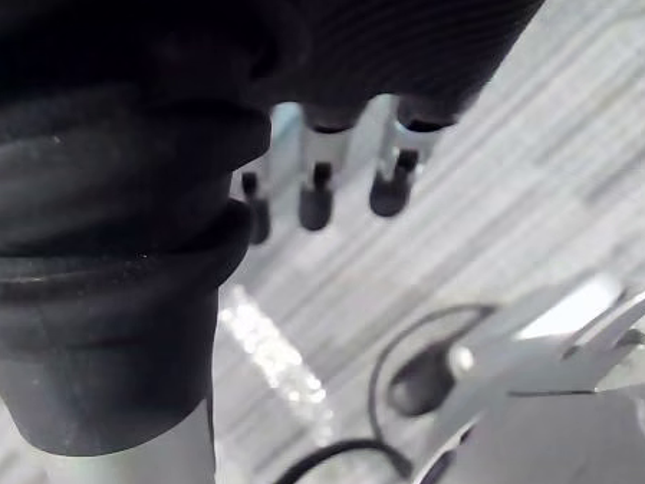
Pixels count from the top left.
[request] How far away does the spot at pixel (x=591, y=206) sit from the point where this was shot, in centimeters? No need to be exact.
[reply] I'd estimate 59 centimeters.
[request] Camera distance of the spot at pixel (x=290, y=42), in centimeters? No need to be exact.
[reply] It's roughly 7 centimeters from the lens.
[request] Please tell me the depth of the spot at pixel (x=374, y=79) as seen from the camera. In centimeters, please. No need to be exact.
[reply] 9 centimeters from the camera.
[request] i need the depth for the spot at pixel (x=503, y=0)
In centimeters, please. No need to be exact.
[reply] Approximately 8 centimeters.
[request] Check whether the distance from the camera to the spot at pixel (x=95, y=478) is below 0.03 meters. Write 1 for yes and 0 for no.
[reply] 0
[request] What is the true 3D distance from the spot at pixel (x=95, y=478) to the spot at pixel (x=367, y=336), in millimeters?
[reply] Roughly 560 millimeters in a straight line.
